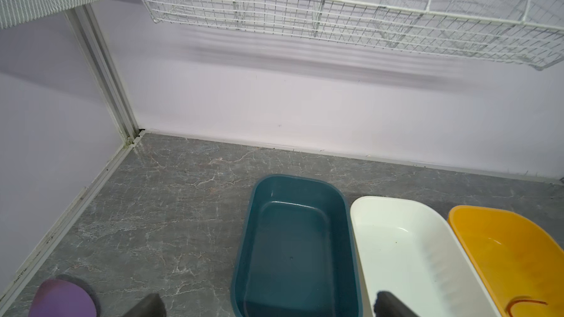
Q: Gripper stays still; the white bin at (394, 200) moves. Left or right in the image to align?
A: Left.
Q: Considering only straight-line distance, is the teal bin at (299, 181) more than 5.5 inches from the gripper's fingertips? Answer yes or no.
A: Yes.
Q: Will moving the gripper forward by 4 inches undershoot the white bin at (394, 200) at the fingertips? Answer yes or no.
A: Yes.
